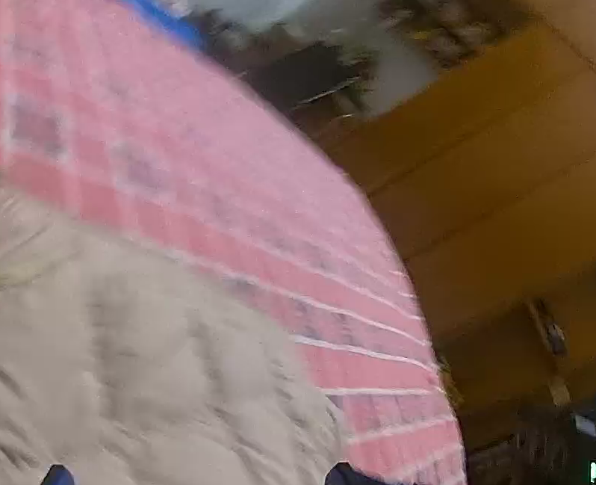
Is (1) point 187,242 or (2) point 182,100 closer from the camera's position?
(1) point 187,242

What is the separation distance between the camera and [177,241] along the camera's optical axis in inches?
12.54

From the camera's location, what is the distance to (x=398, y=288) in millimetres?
805

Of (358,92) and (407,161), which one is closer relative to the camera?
(407,161)

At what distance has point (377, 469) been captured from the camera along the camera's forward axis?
38.7 cm

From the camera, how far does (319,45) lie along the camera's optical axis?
2498 mm

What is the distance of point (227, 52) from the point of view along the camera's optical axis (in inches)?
94.06

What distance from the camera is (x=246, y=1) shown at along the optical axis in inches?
108.45

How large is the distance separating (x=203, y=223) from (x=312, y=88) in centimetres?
214.1

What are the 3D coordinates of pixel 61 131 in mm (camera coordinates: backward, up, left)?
(-282, 84, 156)

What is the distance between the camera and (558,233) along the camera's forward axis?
1.577 m

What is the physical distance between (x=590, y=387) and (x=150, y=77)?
6.799 feet

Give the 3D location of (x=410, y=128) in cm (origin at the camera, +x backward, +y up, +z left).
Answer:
(-206.6, 54.4, -53.3)

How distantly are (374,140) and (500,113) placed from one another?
619 mm

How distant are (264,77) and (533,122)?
56.25 inches

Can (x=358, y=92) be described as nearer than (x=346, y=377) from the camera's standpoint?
No

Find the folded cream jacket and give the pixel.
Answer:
(108, 439)

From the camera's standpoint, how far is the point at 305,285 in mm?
467
